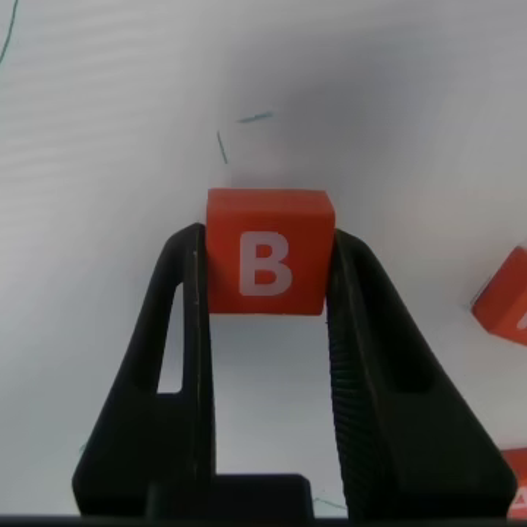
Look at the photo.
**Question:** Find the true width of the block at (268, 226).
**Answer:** The width of the block at (268, 226) is 0.029 m.

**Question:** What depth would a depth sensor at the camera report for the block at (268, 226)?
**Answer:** The estimated depth of the block at (268, 226) from the camera is 0.112 m.

